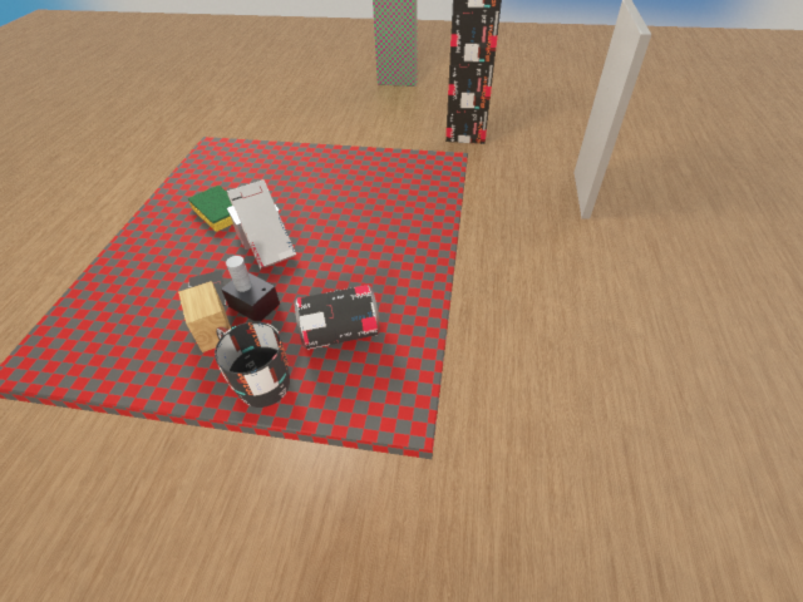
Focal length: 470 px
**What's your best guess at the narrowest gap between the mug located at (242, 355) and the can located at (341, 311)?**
About 1 inch.

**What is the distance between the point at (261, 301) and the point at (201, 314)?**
About 4 inches.

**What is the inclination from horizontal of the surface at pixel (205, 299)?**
About 0 degrees.

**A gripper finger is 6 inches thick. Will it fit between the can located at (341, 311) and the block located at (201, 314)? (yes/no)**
No.

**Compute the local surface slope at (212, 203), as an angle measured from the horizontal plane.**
About 0 degrees.

